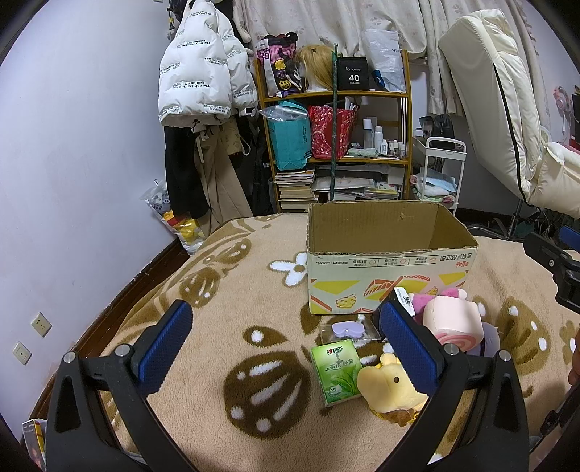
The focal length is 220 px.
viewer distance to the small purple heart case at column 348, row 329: 26.1cm
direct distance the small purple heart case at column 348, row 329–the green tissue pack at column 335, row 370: 6.1cm
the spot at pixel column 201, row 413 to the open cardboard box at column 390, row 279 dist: 29.3cm
